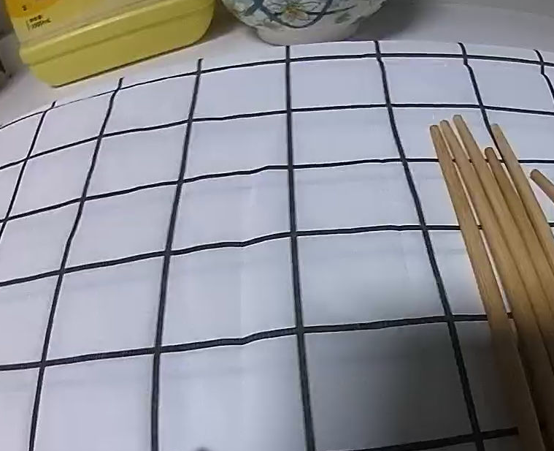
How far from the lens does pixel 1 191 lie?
0.207m

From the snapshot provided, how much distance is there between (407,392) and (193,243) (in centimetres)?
9.3

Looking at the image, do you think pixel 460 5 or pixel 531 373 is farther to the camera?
pixel 460 5

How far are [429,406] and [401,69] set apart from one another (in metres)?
0.171

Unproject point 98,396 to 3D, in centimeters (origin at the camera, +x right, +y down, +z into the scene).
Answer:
(-6.0, 5.0, 12.9)

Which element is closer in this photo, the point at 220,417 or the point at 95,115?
the point at 220,417

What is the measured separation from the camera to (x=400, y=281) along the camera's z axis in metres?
0.142

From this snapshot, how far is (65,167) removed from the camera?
20.7 centimetres

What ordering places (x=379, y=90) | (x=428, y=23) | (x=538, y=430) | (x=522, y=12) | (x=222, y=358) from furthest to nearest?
1. (x=522, y=12)
2. (x=428, y=23)
3. (x=379, y=90)
4. (x=222, y=358)
5. (x=538, y=430)

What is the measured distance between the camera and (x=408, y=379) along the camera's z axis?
11.9 centimetres

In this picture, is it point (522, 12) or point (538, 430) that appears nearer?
point (538, 430)

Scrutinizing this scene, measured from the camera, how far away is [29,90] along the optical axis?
0.992 ft

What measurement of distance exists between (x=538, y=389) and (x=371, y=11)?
0.230 metres

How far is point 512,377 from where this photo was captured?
0.114 m

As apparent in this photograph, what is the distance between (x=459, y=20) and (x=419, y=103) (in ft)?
0.497

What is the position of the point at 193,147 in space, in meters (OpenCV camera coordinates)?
(-0.038, -0.036, 0.201)

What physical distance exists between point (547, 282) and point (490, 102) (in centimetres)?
11.1

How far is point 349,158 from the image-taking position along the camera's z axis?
0.612 feet

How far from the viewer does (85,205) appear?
0.619 ft

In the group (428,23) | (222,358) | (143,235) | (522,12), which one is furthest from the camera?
(522,12)

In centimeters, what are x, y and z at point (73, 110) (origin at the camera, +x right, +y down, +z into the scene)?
(-11.7, -7.0, 23.2)

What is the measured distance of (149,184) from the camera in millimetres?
189

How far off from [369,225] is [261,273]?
0.043 meters
